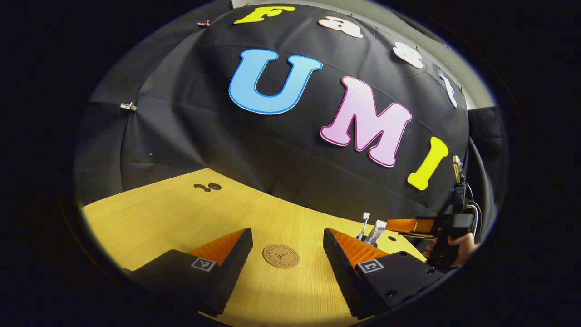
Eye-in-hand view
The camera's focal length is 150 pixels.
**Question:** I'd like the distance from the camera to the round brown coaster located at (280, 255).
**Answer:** ~265 millimetres.

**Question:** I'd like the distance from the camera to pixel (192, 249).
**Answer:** ~180 millimetres.

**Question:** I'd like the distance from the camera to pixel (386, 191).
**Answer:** ~541 millimetres.

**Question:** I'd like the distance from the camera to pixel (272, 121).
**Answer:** ~484 millimetres.

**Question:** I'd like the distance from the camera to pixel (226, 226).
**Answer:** ~300 millimetres.

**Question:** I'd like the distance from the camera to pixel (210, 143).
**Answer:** ~528 millimetres.

